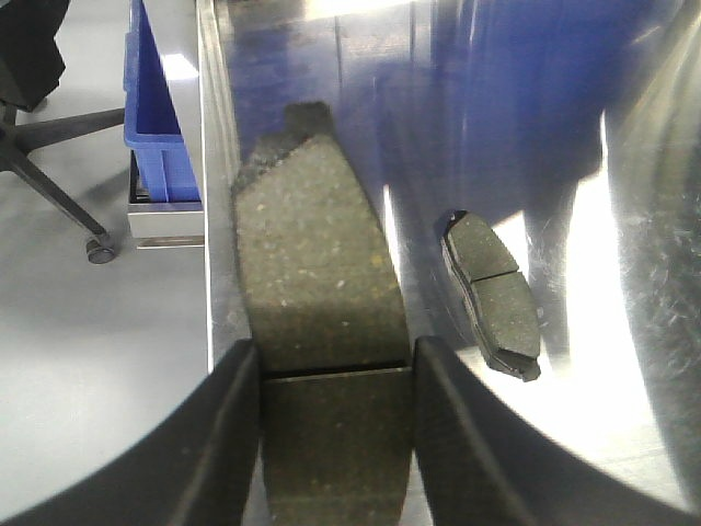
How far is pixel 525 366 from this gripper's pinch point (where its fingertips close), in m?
0.218

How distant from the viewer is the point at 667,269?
0.345 m

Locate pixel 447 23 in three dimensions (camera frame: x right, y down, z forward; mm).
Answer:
(95, -188, 469)

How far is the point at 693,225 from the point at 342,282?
1.132ft

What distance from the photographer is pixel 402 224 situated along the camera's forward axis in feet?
1.187

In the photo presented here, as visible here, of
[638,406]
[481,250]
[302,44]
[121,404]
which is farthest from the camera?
[121,404]

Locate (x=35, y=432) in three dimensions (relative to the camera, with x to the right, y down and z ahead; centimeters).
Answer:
(-57.4, 36.3, 104.0)

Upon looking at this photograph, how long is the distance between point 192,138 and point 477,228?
40.6cm

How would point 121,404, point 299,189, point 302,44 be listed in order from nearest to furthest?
point 299,189 → point 302,44 → point 121,404

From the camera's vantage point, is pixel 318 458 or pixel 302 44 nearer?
pixel 318 458

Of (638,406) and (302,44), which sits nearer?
(638,406)

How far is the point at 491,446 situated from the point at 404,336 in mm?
34

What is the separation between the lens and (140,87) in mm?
849

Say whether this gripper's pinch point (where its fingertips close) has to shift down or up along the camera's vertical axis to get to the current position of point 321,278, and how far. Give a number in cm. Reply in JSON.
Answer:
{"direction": "up", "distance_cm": 2.2}

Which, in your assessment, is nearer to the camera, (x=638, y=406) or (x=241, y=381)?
(x=241, y=381)

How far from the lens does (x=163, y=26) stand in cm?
52.5

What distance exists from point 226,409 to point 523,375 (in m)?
0.255

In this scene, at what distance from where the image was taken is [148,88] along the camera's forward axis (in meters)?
0.875

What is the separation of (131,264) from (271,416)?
1229 millimetres

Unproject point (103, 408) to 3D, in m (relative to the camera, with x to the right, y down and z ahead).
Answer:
(-0.459, 0.328, 1.074)

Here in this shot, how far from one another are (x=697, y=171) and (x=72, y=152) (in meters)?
1.413

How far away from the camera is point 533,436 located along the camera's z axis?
83mm

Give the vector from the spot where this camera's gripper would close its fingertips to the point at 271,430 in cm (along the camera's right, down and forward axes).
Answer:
(-1.6, 1.5, 0.9)

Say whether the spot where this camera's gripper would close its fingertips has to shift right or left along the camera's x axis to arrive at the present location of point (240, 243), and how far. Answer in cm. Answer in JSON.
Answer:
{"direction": "left", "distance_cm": 2.1}

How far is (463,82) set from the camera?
0.431 m

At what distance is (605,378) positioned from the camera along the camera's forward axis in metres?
0.306

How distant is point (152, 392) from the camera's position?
3.607 feet
